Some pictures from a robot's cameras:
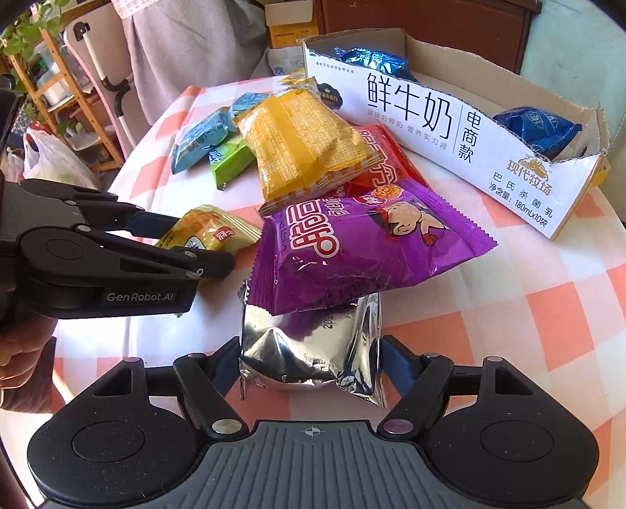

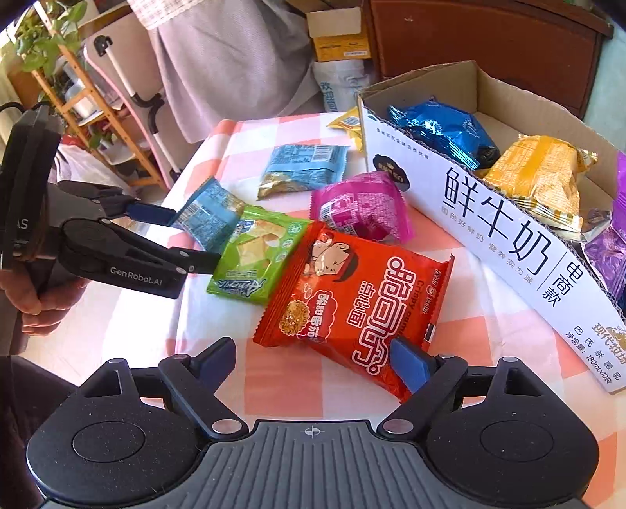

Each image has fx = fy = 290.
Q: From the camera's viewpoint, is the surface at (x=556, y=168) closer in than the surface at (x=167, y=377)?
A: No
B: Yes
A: A
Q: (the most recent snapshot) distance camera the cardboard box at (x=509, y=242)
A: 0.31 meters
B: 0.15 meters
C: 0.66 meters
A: B
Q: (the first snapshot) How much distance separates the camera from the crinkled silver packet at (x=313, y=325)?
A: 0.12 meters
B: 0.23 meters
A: A
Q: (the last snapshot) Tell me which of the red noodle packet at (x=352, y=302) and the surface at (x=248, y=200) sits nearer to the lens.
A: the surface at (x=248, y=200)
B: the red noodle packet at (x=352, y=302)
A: B
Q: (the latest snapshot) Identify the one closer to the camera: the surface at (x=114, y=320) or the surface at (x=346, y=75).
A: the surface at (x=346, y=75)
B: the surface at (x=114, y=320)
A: B
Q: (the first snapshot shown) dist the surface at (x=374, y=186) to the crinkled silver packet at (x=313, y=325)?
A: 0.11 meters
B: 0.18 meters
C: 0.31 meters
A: A
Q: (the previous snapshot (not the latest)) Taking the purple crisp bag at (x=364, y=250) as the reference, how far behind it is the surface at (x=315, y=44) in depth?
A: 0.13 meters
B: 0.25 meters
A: A
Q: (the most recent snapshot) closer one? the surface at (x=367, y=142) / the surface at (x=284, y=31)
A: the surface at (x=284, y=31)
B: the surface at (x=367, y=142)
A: B
